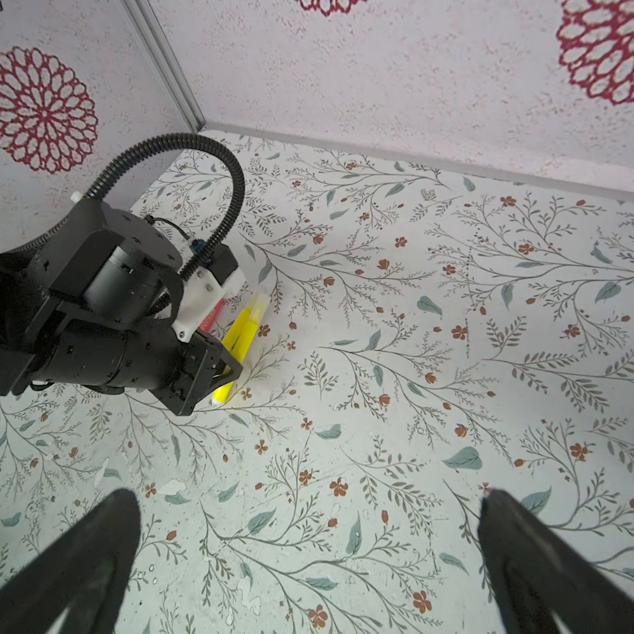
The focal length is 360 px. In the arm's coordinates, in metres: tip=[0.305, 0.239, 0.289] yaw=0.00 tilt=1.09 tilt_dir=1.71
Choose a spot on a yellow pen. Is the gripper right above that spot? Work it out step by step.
Yellow pen: at (242, 333)
Where the gripper would land: (391, 550)
Offset right in the picture: about -0.156 m
Offset up in the picture: about 0.223 m
Picture right, in the arm's axes = (cos(yaw), sin(yaw)) = (cos(0.00), sin(0.00)) = (1.000, 0.000)
Picture up, in the arm's axes = (-sin(yaw), cos(yaw)) = (0.000, 1.000)
Move = offset right * picture right + offset up * picture up = -0.156 * (1.000, 0.000) + 0.223 * (0.000, 1.000) = (-0.156, 0.223) m
New position = tip + move = (0.305, 0.239) + (-0.156, 0.223) = (0.149, 0.462) m
Distance to move = sqrt((-0.156)^2 + 0.223^2) = 0.272 m
Lined up (within 0.02 m)? 0.272 >= 0.02, so no
